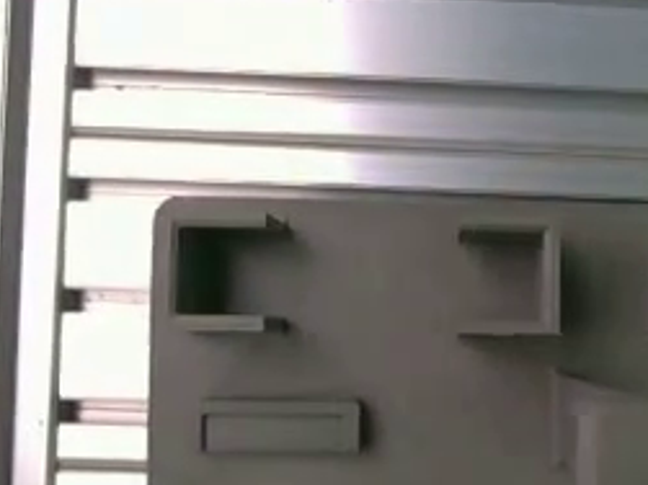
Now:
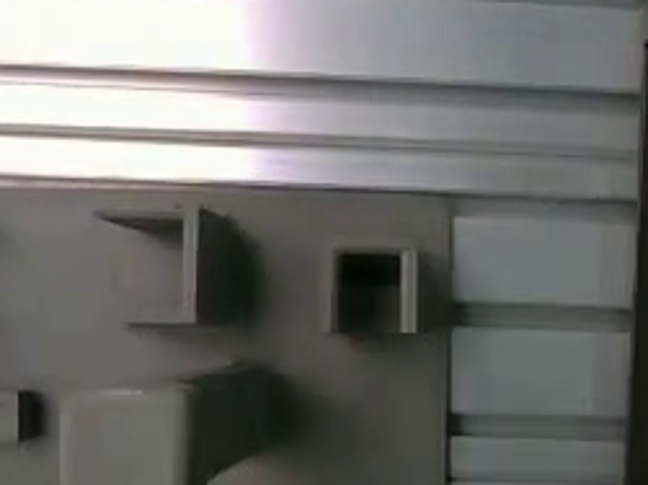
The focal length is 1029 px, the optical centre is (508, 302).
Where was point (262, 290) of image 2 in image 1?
[584, 301]
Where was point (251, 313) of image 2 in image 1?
[573, 324]
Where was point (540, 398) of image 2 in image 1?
out of view
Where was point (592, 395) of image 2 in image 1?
out of view
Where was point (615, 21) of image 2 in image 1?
out of view
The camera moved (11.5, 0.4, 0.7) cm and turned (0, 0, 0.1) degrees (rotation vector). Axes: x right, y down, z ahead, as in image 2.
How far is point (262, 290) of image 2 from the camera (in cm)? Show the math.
In image 1: (584, 301)
Lens distortion: small
Without the rotation = (584, 301) rotated by (0, 0, -0.1) degrees = (584, 301)
Disparity in x = 584 - 262 = 322 px
Pixels from centre = 584 - 508 = 76 px
Depth = (focal length · move right - pixels from centre · move ahead) / disparity = (1029 · 11.5 - 76 · 0.7) / 322 = (11833.5 - 53.2) / 322 = 11780.3 / 322 = 36.6 cm
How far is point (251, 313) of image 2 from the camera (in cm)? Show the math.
In image 1: (573, 324)
Lens distortion: small
Without the rotation = (573, 324) rotated by (0, 0, -0.1) degrees = (573, 324)
Disparity in x = 573 - 251 = 322 px
Pixels from centre = 573 - 508 = 65 px
Depth = (focal length · move right - pixels from centre · move ahead) / disparity = (1029 · 11.5 - 65 · 0.7) / 322 = (11833.5 - 45.5) / 322 = 11788 / 322 = 36.6 cm
